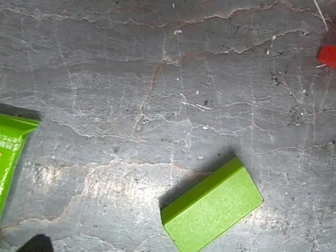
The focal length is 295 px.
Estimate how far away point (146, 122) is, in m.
0.181
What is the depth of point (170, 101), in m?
0.182
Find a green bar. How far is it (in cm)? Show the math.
Pixel: (212, 207)
Edge pixels: (170, 238), (252, 178)
Apparent span = sqrt((252 - 170)^2 + (238 - 178)^2) = 102 px
Actual span: about 6.0 cm
Distance from the camera = focal length * actual span / apparent span = 295 * 6.0 / 102 = 17.4 cm
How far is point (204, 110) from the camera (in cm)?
18.8
